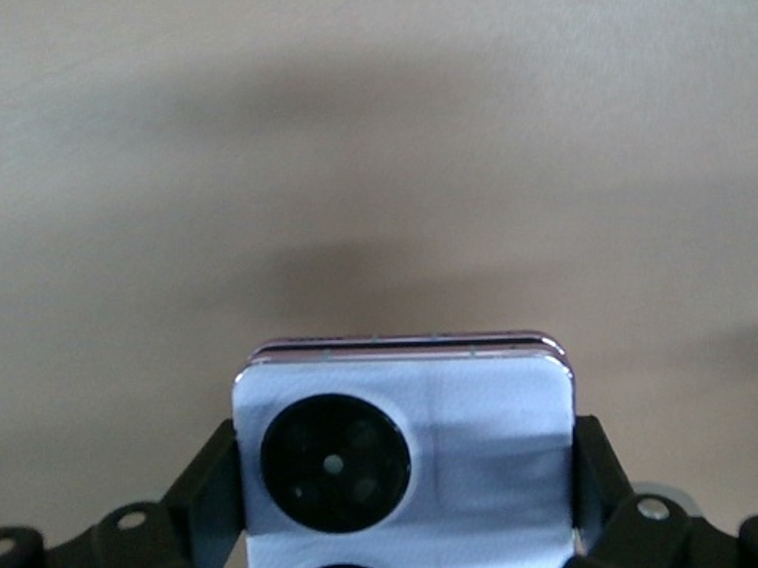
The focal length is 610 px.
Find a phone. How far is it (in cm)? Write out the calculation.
Pixel: (404, 454)
Endpoints: (241, 460), (572, 460)
Size in the image = 572 - 241 = 331 px
Physical size ~ 7.3 cm
Depth = focal length * physical size / size in the image = 610 * 7.3 / 331 = 13.5 cm
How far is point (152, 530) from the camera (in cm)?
10.5
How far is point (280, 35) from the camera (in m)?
0.26
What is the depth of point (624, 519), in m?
0.10
